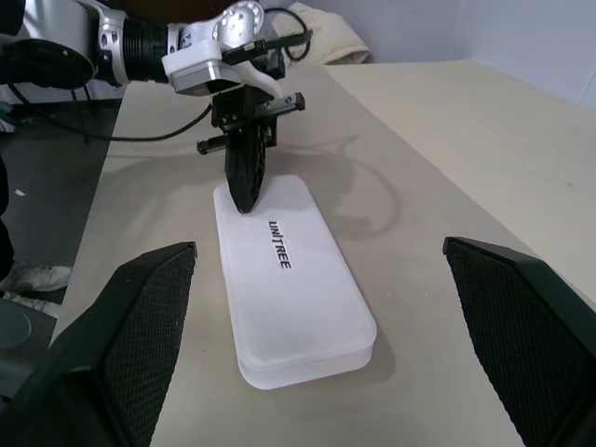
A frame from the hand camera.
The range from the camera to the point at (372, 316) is 238 mm.
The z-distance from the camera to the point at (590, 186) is 407 mm.
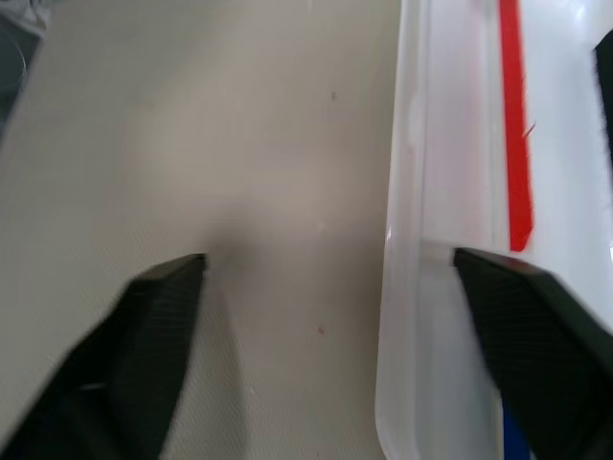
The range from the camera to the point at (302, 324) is 101 mm.
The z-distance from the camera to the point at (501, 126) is 119 mm.
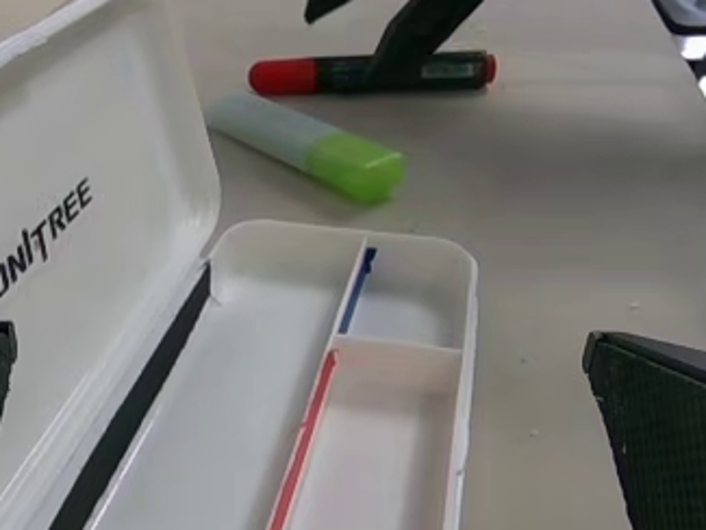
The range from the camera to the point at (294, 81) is 432 mm.
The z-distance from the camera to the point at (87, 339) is 216 mm.
